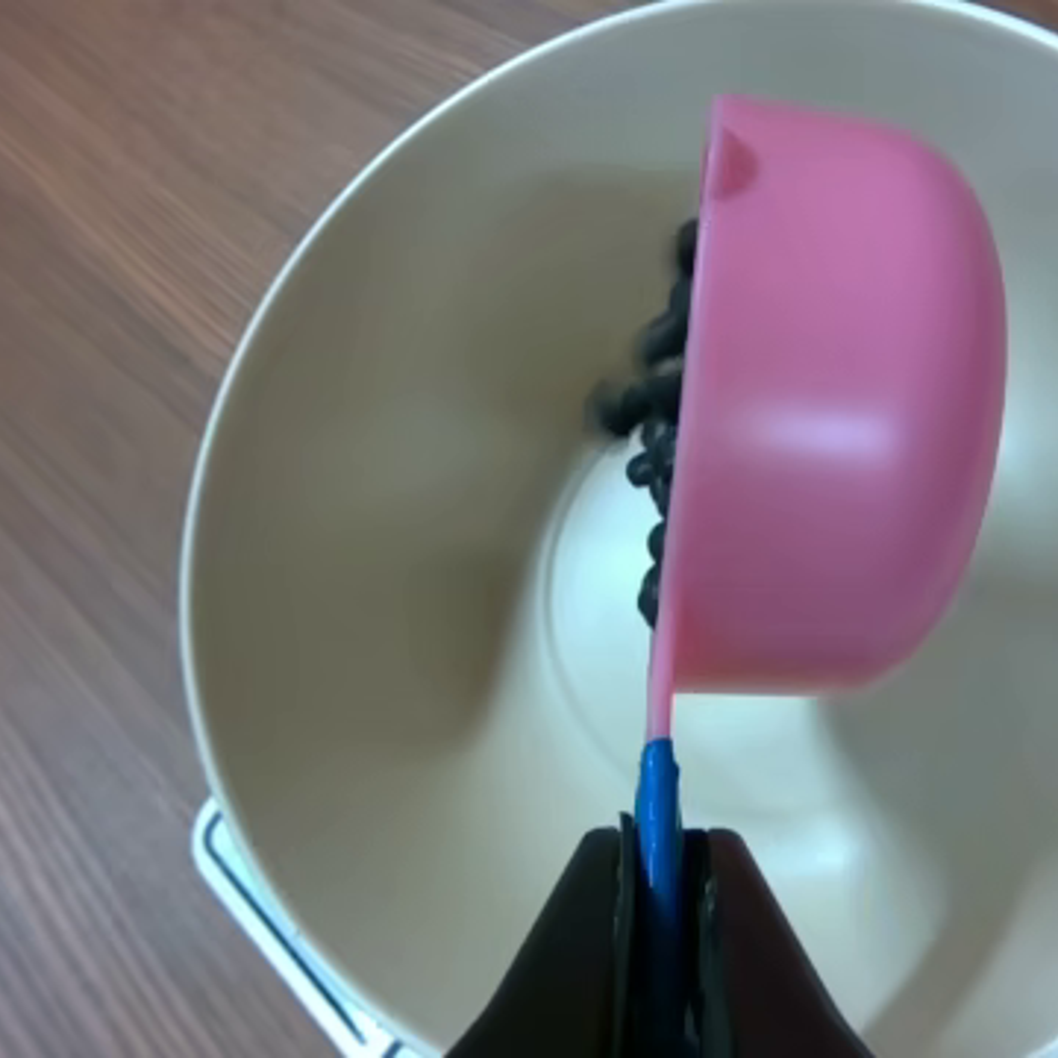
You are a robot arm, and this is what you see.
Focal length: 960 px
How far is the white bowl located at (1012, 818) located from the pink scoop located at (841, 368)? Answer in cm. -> 10.5
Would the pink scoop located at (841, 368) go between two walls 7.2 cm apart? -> yes
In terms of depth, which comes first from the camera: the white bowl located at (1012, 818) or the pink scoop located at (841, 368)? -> pink scoop
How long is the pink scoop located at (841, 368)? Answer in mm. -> 62
